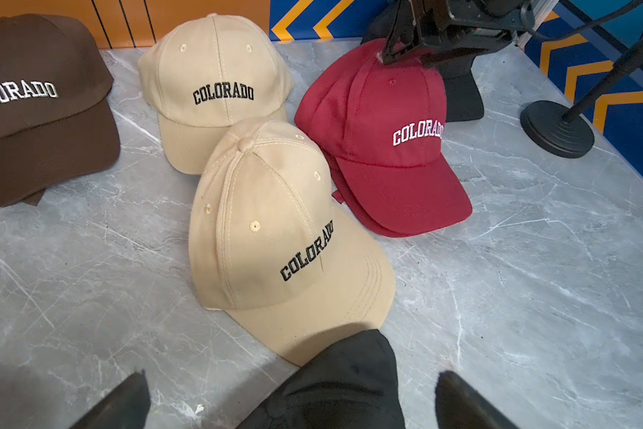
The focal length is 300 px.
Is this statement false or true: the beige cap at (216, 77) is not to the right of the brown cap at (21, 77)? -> false
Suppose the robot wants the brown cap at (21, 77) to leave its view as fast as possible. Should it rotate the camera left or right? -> right
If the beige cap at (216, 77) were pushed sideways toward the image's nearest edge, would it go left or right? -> left
